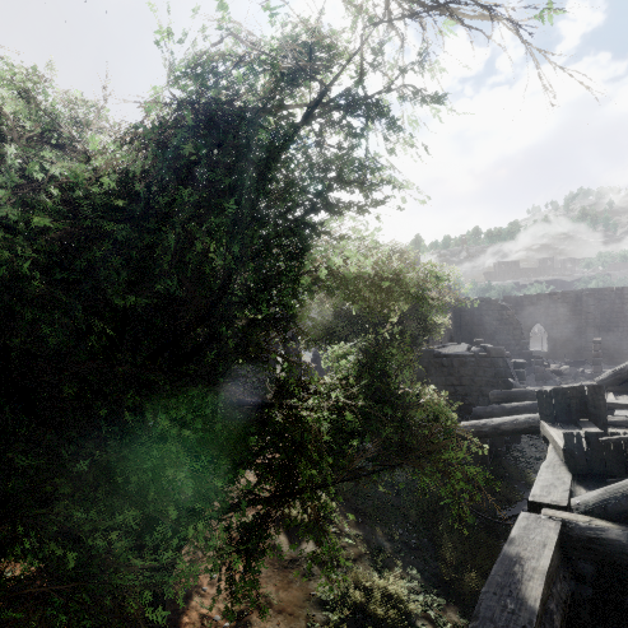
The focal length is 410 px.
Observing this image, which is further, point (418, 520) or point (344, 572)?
point (418, 520)

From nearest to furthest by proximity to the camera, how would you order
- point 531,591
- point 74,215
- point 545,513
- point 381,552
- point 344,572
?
point 531,591 < point 74,215 < point 545,513 < point 344,572 < point 381,552

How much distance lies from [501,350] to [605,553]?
543 inches

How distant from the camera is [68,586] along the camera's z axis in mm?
1669

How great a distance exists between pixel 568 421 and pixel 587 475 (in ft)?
6.90

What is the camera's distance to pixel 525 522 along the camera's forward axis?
4.37 meters

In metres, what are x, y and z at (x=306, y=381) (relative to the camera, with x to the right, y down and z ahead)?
(-0.11, 0.85, 5.00)

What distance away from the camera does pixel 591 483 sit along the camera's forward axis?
220 inches

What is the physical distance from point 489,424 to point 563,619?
202 inches

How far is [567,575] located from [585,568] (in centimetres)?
508

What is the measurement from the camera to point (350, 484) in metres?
9.49

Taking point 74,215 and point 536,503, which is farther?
point 536,503

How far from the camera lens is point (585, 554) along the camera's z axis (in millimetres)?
4192

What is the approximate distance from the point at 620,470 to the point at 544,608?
9.80ft

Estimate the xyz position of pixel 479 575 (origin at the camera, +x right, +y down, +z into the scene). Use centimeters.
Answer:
(322, 512, 781)

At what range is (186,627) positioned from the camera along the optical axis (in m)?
5.56

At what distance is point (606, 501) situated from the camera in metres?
4.34

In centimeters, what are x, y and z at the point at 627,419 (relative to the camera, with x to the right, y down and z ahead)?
(594, 206, 810)

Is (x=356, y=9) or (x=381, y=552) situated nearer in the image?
(x=356, y=9)

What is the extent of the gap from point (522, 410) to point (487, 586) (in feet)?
28.7

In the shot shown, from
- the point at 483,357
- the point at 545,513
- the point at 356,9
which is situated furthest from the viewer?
the point at 483,357

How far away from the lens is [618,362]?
3925cm

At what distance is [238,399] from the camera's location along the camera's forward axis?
3811 mm
